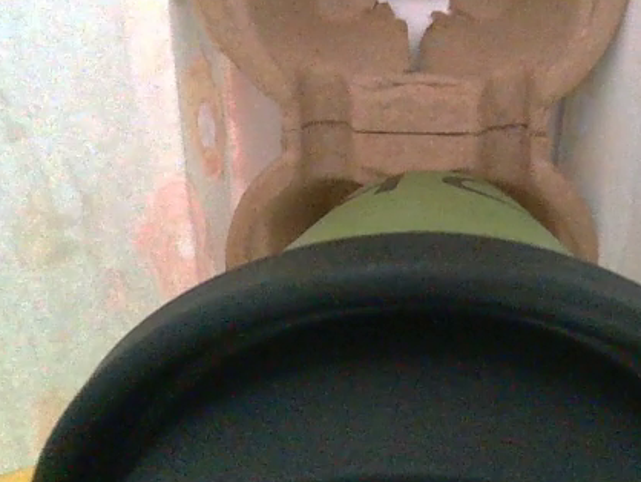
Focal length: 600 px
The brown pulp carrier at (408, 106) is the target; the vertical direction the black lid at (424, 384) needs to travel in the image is up.
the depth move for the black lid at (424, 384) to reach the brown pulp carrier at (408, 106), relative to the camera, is farther
